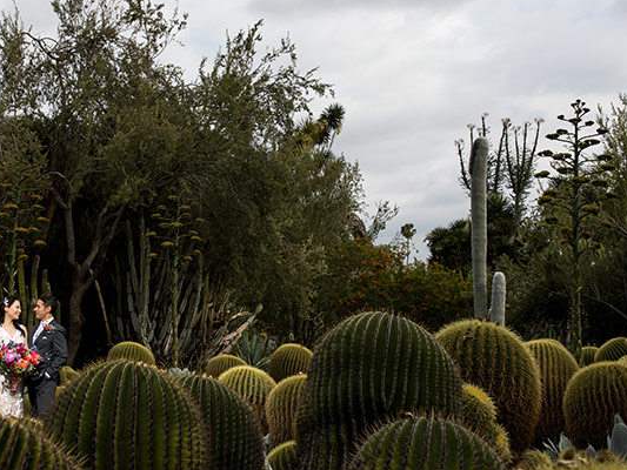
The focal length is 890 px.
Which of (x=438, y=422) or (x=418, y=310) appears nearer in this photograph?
(x=438, y=422)

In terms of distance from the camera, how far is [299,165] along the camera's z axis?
18.5m

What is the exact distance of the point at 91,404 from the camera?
4.77 m

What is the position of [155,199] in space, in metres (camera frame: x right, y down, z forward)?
(-3.09, -0.70, 17.34)

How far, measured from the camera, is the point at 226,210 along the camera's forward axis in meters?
17.7

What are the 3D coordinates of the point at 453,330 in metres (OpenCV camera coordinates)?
(1.21, 0.83, 7.73)

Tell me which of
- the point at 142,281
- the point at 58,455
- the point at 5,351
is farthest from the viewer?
the point at 142,281

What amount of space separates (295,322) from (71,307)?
8777 mm

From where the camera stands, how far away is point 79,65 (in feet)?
59.5

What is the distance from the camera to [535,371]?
298 inches

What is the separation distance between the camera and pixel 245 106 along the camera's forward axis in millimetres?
17374

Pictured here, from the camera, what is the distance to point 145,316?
1662 cm

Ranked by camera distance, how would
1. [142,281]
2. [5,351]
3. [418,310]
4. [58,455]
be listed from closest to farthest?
[58,455]
[5,351]
[142,281]
[418,310]

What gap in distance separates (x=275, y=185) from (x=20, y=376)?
34.8 ft

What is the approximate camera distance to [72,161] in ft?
55.9

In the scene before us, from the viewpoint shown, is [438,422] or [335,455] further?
[335,455]

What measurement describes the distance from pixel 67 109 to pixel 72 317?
163 inches

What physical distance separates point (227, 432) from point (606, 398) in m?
3.56

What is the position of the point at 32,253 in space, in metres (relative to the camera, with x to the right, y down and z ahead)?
(-5.40, 0.35, 16.92)

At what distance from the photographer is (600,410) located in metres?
7.64

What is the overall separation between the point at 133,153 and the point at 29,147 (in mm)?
1895

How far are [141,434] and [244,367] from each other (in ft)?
16.7

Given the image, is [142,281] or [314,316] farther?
[314,316]
